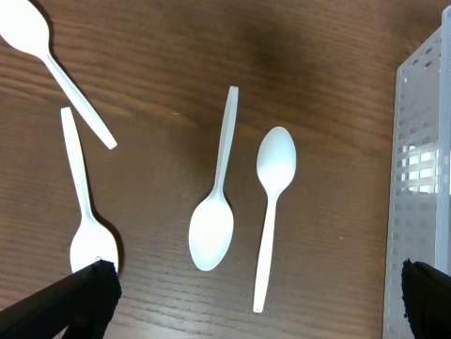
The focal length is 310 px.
**Question:** How far is the white plastic spoon located at (17, 19) laterally from where the fingertips are?
**Answer:** Left 8.5in.

**Question:** How far does the TCP still need to travel forward to reach the level of the white plastic spoon located at (17, 19)?
**Answer:** 9.1in.

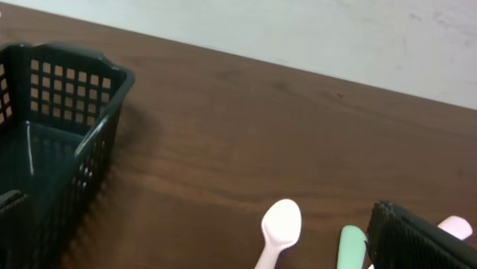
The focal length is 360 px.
**Question:** How far is the black container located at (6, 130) laterally from where the fingertips are?
**Answer:** Left 7.4in.

**Question:** How far does the TCP still need to travel forward to reach the level of the black container?
**Answer:** 8.8in.

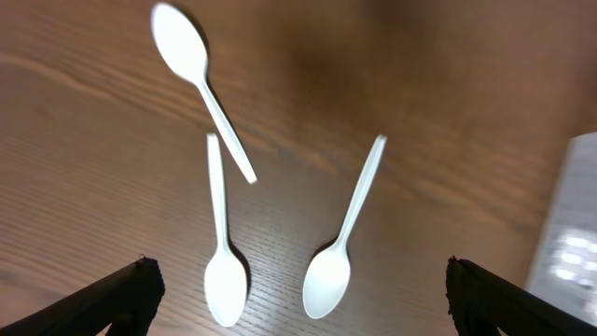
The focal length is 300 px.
**Question:** How far is the white plastic spoon located at (328, 272) laterally from where the fingertips are?
**Answer:** Right 1.0in.

**Question:** How far does the TCP still need to travel forward to reach the level of the white plastic spoon located at (328, 272)?
**Answer:** 5.2in.

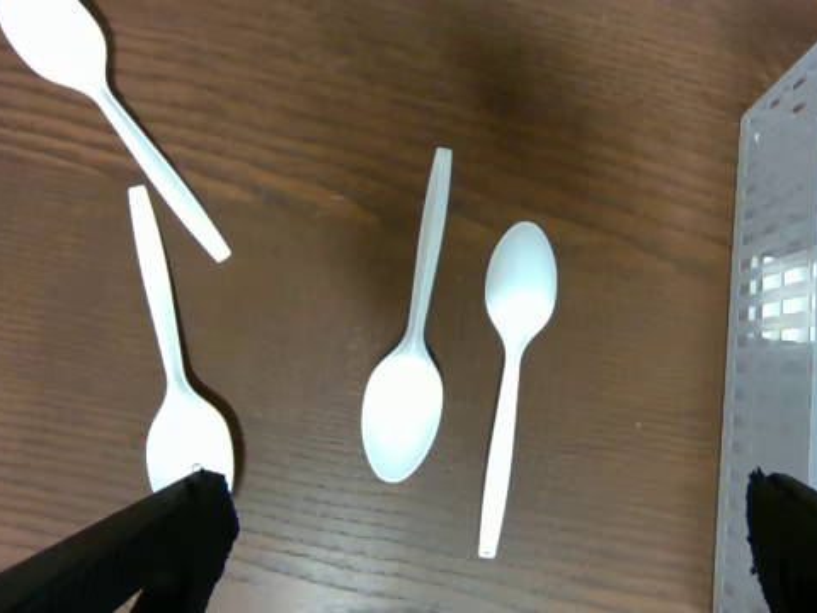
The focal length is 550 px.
**Question:** How far is the white plastic spoon located at (50, 28) laterally from where the fingertips are?
**Answer:** Left 8.4in.

**Question:** How far does the TCP still need to travel forward to reach the level of the white plastic spoon located at (50, 28)?
**Answer:** 9.1in.

